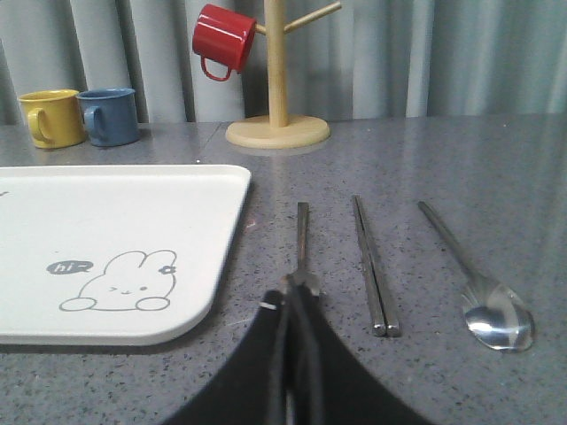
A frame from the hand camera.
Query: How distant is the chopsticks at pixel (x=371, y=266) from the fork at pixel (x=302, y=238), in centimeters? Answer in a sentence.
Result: The real-world distance between the fork at pixel (x=302, y=238) and the chopsticks at pixel (x=371, y=266) is approximately 6.2 centimeters.
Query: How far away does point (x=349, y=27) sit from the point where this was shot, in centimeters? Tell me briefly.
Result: The camera sees point (x=349, y=27) at a depth of 64.8 centimeters.
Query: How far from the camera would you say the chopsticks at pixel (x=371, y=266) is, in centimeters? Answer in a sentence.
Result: Looking through the camera, the chopsticks at pixel (x=371, y=266) are about 29.8 centimeters away.
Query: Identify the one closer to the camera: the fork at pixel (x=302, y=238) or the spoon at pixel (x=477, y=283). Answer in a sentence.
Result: Of the spoon at pixel (x=477, y=283) and the fork at pixel (x=302, y=238), the one nearer the lens is the spoon.
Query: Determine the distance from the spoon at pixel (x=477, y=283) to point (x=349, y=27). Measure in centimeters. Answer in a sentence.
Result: Going straight from the spoon at pixel (x=477, y=283) to point (x=349, y=27) covers 48.2 centimeters.
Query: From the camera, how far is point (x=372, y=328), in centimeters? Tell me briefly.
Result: Along the camera's viewing axis, point (x=372, y=328) is 24.3 centimeters out.
